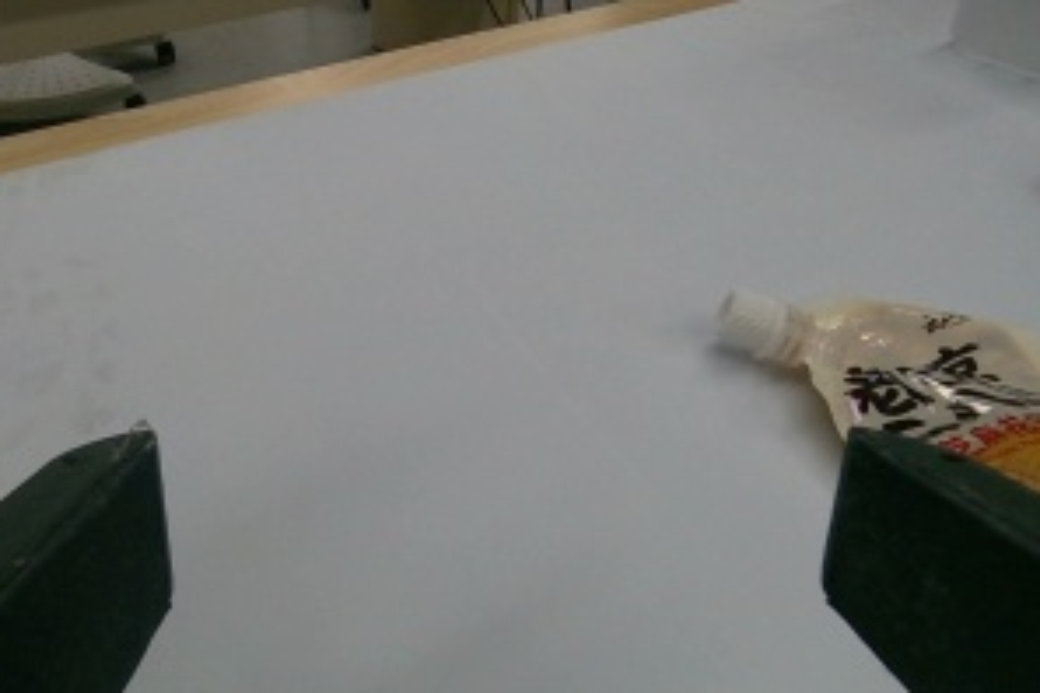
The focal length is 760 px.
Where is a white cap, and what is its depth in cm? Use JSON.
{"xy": [754, 313], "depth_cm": 24.0}
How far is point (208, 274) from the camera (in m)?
0.289
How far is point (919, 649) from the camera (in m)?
0.082
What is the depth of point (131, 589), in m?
0.085
